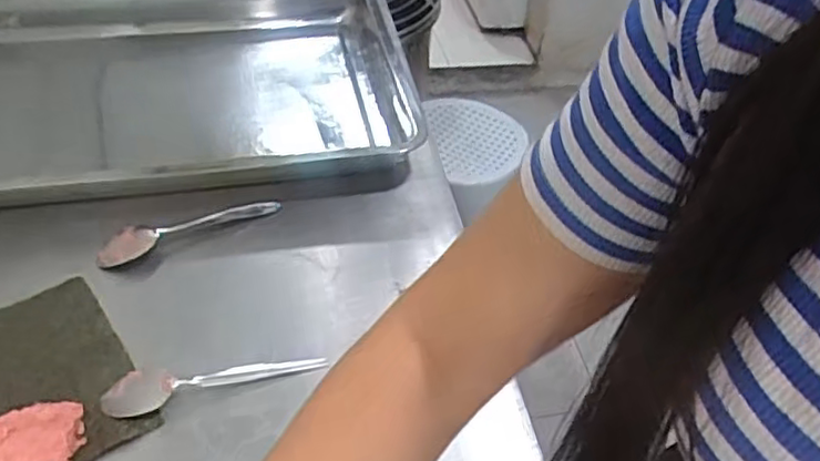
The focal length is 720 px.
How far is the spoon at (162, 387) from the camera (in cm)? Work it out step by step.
Opposite edges: (106, 415), (323, 358)
Physical size across the view ≈ 17.7 cm
Apparent size = √((323 − 106)² + (415 − 358)²) = 224 px
Depth = focal length × physical size ÷ apparent size = 720 × 17.7 ÷ 224 = 56.9 cm
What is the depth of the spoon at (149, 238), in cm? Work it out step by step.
Opposite edges: (96, 265), (280, 202)
Physical size across the view ≈ 18.5 cm
Apparent size = √((280 − 96)² + (265 − 202)²) = 194 px
Depth = focal length × physical size ÷ apparent size = 720 × 18.5 ÷ 194 = 68.7 cm
